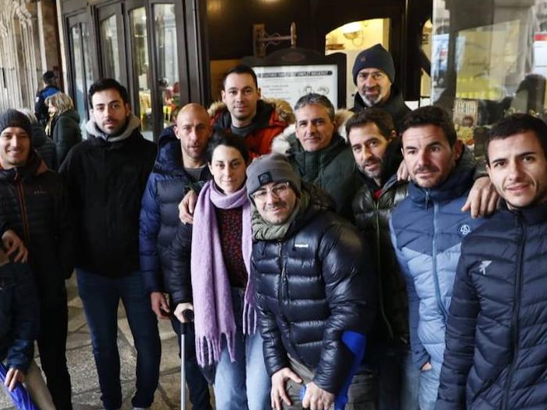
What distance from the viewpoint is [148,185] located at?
347 centimetres

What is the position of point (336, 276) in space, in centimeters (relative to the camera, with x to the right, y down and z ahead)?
(25, 29, 250)

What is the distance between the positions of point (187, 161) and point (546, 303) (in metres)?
2.04

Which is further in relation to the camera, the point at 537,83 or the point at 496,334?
the point at 537,83

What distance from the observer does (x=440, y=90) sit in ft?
13.0

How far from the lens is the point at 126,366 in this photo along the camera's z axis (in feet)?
16.2

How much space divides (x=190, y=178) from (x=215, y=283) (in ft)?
1.92

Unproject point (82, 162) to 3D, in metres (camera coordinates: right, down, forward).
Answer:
(-1.13, -0.25, 3.68)

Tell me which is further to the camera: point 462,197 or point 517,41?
point 517,41

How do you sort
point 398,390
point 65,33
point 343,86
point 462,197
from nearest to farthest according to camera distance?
point 462,197 < point 398,390 < point 343,86 < point 65,33

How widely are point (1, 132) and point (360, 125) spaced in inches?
76.7

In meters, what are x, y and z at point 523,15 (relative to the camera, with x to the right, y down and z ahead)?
(1.27, -0.97, 3.27)

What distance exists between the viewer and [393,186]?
8.92ft

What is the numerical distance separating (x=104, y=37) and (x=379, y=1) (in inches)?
154

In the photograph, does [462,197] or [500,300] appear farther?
[462,197]

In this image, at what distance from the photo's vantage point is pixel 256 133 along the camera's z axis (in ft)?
12.7

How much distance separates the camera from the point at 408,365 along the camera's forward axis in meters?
2.78

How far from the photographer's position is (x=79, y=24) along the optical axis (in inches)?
398

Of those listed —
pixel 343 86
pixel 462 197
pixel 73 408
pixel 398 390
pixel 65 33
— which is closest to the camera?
pixel 462 197

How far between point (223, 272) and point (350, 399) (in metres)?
0.94

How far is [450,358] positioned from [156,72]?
626 centimetres

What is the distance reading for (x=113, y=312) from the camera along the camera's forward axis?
12.6 ft

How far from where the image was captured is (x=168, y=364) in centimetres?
492
